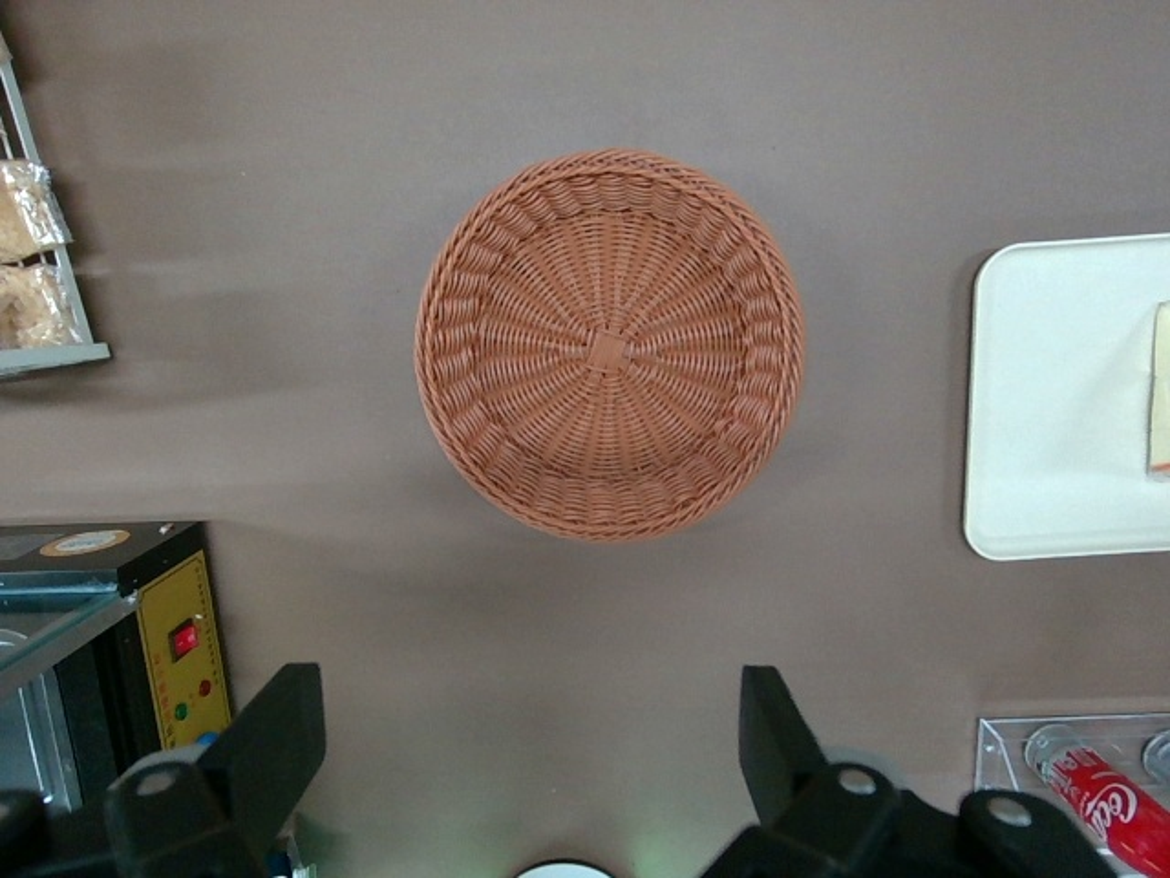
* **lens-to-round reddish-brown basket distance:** 576 millimetres.
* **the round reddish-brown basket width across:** 290 millimetres.
